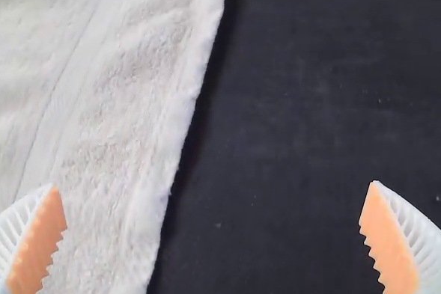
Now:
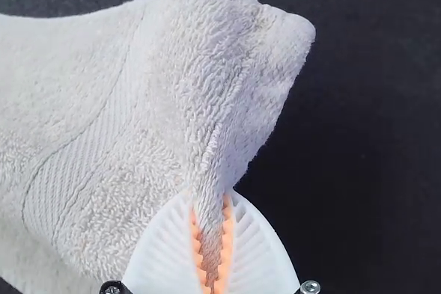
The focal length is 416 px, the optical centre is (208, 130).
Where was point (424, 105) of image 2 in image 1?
[288, 163]
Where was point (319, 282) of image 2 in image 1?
out of view
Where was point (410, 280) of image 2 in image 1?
out of view
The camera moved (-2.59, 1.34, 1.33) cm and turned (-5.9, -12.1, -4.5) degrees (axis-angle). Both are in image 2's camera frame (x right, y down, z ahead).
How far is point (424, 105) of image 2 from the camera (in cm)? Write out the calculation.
In image 1: (288, 163)
Lens distortion: too large to triangulate
Depth by eye ≈ 17.7 cm
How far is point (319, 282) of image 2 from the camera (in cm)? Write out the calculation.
In image 1: out of view, so can't triangulate
Depth by eye ≈ 16.7 cm
